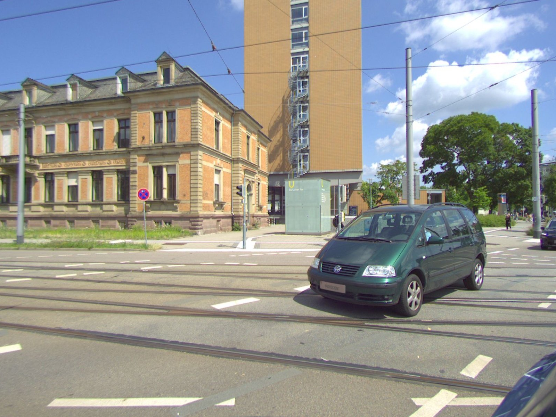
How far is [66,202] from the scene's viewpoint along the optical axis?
28948 millimetres

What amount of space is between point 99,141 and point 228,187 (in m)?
11.6

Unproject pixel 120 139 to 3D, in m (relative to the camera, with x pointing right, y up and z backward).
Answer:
(-13.41, 5.59, -28.48)

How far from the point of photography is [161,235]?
21646mm

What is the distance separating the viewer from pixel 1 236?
22.9 meters

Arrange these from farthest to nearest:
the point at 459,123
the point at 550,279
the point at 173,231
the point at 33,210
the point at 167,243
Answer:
1. the point at 459,123
2. the point at 33,210
3. the point at 173,231
4. the point at 167,243
5. the point at 550,279

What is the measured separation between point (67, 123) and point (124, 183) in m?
7.84

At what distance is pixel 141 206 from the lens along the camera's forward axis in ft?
86.5

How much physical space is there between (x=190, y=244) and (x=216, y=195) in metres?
11.7

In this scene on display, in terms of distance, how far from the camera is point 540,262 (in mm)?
11548

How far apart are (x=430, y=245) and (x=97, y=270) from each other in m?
8.51

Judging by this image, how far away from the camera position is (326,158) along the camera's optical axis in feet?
167

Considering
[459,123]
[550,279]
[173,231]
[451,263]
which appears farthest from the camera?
[459,123]

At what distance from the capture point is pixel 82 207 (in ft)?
93.4

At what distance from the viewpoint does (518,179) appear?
203 feet

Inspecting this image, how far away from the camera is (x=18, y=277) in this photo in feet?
27.4

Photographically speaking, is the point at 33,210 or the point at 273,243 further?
the point at 33,210

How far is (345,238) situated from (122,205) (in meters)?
25.6

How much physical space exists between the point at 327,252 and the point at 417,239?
147cm

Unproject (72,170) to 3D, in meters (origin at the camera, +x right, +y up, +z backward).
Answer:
(-17.98, 3.19, -29.10)

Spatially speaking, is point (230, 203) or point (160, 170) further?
point (230, 203)

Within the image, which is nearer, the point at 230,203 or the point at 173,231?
the point at 173,231

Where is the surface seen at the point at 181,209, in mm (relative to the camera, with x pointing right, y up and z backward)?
(-7304, -40, -25552)
